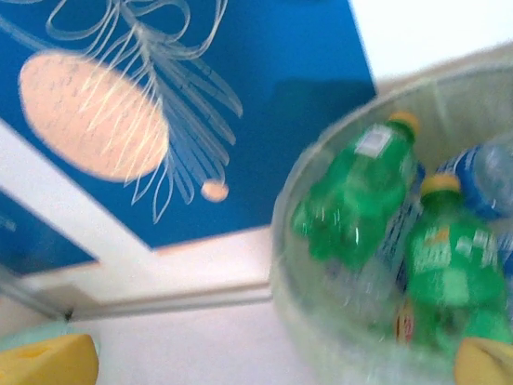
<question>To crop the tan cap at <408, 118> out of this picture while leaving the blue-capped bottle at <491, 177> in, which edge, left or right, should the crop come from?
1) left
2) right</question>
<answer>1)</answer>
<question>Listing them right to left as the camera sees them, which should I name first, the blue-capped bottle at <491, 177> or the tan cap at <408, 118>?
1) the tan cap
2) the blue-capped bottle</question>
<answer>2)</answer>
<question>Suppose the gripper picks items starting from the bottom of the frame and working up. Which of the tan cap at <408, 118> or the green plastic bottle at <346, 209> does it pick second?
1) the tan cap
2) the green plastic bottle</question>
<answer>1)</answer>
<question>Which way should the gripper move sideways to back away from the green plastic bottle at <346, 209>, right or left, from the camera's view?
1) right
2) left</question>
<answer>2)</answer>
